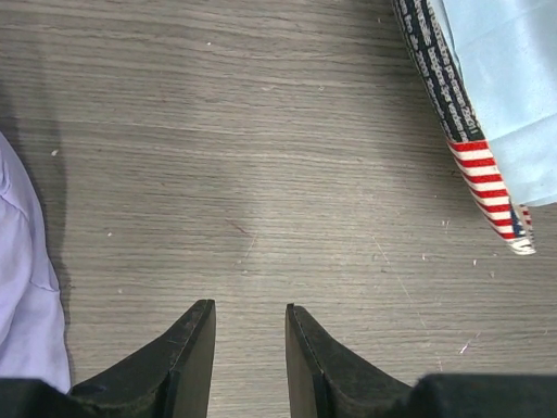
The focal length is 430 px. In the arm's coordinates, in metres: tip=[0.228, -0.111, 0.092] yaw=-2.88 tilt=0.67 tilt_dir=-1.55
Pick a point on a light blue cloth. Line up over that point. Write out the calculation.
Light blue cloth: pixel (528, 54)
Spot straight below the gripper: (220, 258)
Gap right in the picture ≈ 0.144 m
Gap up in the picture ≈ 0.102 m
Picture right, in the arm's axes = (cos(yaw), sin(yaw)) = (cos(-2.88), sin(-2.88)) = (-0.966, -0.259)
Picture up, in the arm's axes = (-sin(yaw), cos(yaw)) = (0.259, -0.966)
Move = gap right * picture right + gap up * picture up = 0.144 * (-0.966, -0.259) + 0.102 * (0.259, -0.966) = (-0.113, -0.136) m
New position = tip + move = (0.228, -0.111) + (-0.113, -0.136) = (0.115, -0.247) m
Length of the move = sqrt((-0.113)^2 + (-0.136)^2) = 0.177 m
Lined up to begin with (within 0.02 m)? 0.177 >= 0.02, so no
